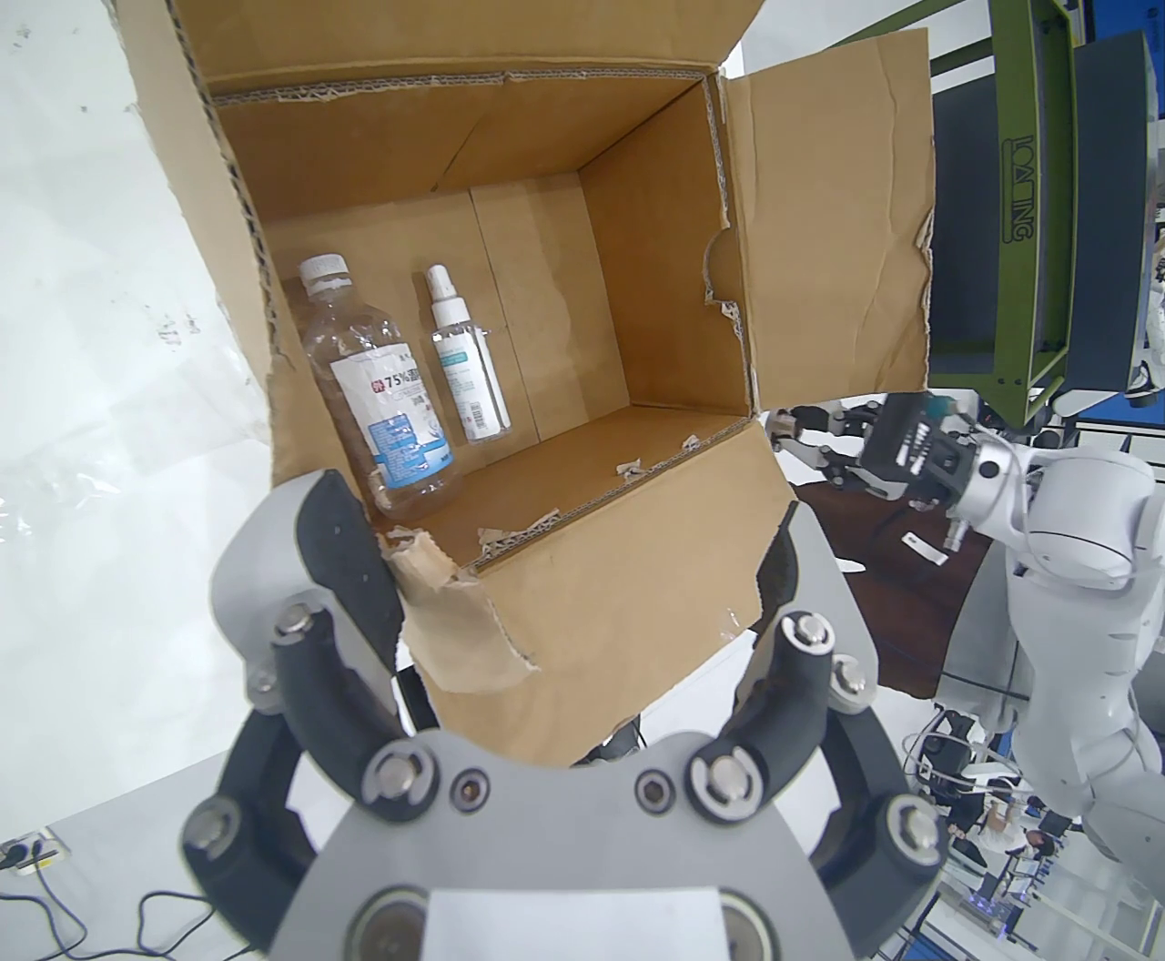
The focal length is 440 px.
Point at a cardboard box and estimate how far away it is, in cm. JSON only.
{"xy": [673, 248], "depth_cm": 33.8}
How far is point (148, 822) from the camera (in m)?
0.32
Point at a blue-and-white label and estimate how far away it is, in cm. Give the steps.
Pixel: (382, 385)
Opposite edges: (367, 352), (425, 477)
Span in the image = √((425 − 367)² + (477 − 352)²) = 138 px
Real span ≈ 8.9 cm
Distance = focal length × real span / span in the image = 440 × 8.9 / 138 = 28.4 cm
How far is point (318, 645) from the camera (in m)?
0.07
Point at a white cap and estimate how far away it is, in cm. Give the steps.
Pixel: (450, 311)
Opposite edges: (433, 265), (454, 324)
Span in the image = √((454 − 433)² + (324 − 265)²) = 63 px
Real span ≈ 4.5 cm
Distance = focal length × real span / span in the image = 440 × 4.5 / 63 = 31.4 cm
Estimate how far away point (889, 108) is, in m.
0.24
